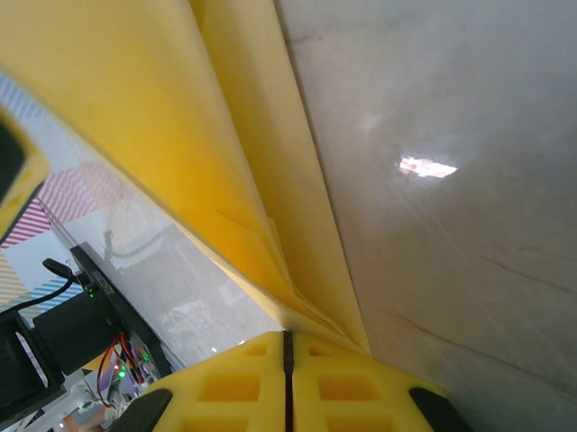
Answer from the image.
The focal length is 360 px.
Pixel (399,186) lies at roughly 5.0 cm from the camera.
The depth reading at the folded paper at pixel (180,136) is 7.7 cm.
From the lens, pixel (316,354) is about 7.7 cm away.
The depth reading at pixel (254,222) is 7.4 cm.
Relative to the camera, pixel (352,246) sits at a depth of 6.3 cm.
